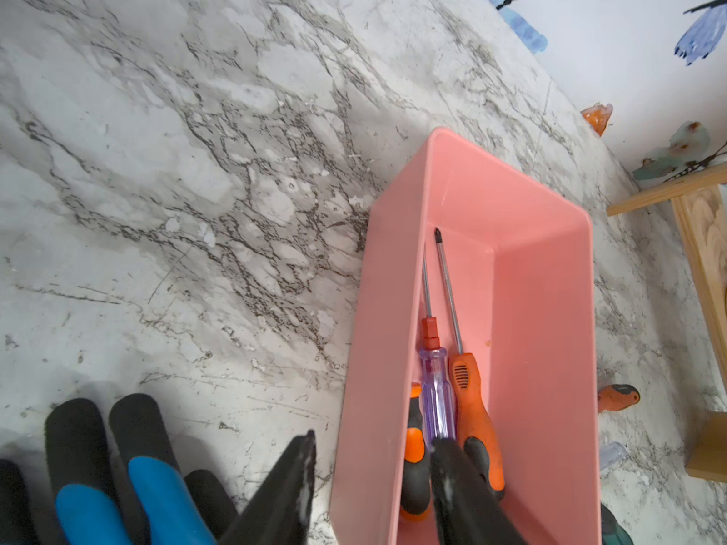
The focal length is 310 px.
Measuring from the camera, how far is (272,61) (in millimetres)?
219

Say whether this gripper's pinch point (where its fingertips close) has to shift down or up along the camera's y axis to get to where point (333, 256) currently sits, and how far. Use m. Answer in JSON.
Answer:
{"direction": "up", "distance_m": 0.062}

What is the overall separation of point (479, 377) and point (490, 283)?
0.252ft

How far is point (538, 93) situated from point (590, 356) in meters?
0.327

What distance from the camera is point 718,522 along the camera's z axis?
0.436 m

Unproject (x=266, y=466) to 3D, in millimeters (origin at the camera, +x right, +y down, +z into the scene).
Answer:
(-57, 108, 180)

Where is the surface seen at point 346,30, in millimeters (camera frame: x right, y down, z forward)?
(-14, -184, 252)

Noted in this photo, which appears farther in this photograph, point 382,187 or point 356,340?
point 382,187

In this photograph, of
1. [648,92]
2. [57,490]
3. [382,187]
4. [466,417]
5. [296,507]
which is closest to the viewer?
[296,507]

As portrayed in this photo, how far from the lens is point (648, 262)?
0.449m

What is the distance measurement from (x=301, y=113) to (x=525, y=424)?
0.259m

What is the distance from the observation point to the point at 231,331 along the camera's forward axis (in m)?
0.183

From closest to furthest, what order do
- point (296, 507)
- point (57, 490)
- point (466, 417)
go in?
point (296, 507)
point (57, 490)
point (466, 417)

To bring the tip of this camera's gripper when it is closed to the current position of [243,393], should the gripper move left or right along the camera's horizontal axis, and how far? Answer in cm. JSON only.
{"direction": "left", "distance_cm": 7.3}

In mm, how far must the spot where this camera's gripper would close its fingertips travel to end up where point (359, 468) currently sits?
76

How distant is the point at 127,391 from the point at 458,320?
0.214 meters

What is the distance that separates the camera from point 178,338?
170mm

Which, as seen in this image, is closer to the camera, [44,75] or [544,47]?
[44,75]

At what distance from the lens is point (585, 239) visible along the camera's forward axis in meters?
0.198

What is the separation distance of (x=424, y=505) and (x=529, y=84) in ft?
1.391

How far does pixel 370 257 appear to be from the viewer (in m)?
0.208

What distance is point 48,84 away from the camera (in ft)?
0.529

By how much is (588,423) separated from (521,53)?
385 mm

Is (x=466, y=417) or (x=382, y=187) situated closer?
(x=466, y=417)

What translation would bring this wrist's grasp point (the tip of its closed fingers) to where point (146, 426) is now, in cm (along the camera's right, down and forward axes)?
(-9.9, 1.2, 4.3)

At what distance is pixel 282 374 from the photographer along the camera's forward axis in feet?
0.629

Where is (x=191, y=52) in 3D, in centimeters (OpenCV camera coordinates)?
(-10.6, -12.8, 19.5)
